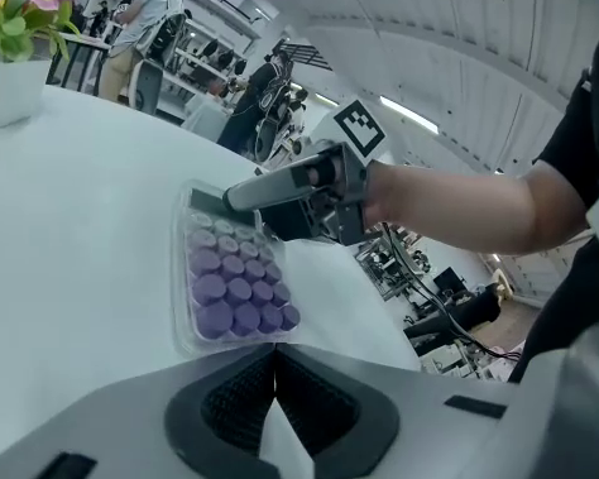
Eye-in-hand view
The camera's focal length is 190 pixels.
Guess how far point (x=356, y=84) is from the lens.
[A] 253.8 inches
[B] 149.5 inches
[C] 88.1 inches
B

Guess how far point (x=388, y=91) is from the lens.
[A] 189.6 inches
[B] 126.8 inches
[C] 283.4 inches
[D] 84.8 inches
B

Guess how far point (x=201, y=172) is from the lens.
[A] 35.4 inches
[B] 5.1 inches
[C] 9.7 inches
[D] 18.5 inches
C

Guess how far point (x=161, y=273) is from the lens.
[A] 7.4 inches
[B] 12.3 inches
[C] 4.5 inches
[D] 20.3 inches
C

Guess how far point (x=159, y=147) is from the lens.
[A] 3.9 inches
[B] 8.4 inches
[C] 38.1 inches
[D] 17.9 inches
B

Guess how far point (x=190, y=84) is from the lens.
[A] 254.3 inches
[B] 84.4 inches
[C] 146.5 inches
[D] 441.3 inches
B

